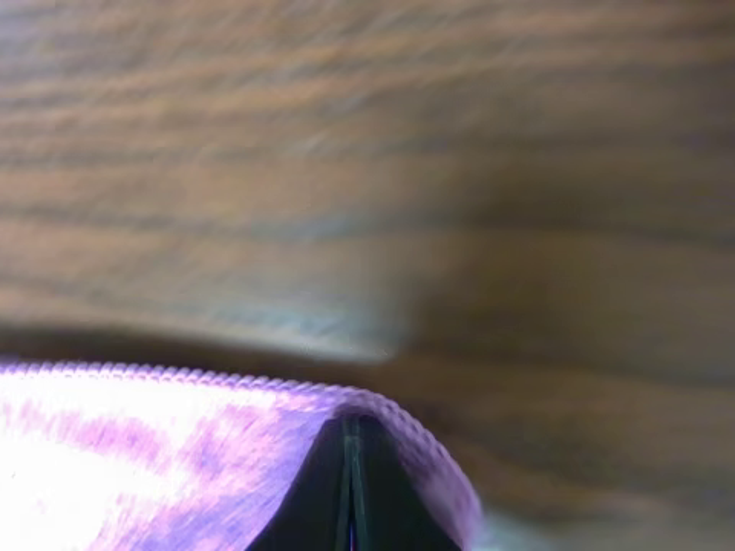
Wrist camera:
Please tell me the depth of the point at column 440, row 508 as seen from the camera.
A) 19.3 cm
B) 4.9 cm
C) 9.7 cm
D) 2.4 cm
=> C)
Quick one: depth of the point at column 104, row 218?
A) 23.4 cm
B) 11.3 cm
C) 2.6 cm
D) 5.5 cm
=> B)
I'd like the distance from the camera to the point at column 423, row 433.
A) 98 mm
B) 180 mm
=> A)
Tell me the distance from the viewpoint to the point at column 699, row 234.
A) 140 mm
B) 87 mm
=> B)
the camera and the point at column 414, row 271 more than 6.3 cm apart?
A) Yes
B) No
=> A)
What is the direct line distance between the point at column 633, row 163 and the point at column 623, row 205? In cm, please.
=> 0.8 cm
